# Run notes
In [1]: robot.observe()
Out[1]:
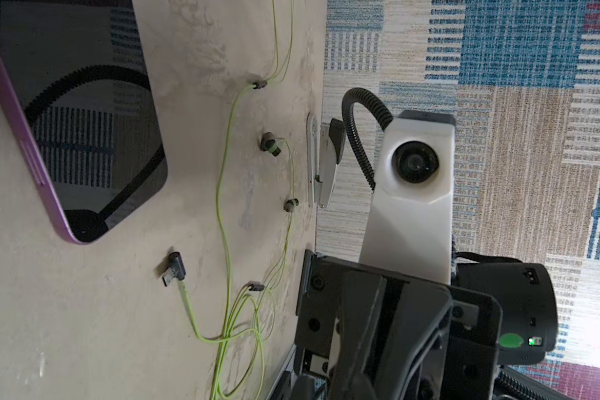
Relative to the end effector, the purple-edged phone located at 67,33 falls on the left.
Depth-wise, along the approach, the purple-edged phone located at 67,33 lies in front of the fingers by 8.7 cm.
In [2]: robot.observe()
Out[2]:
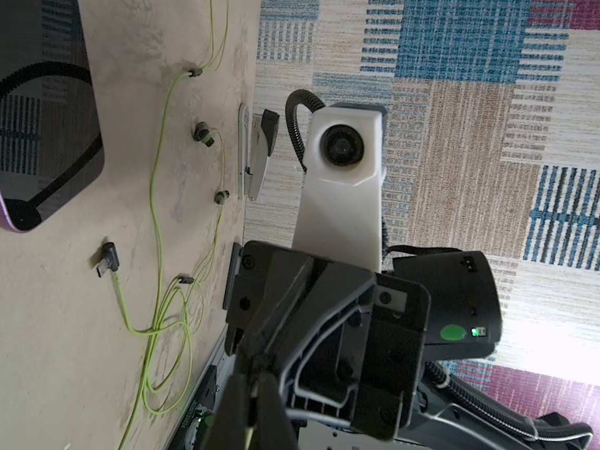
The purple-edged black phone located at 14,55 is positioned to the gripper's left.
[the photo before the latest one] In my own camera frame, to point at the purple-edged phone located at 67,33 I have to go up.
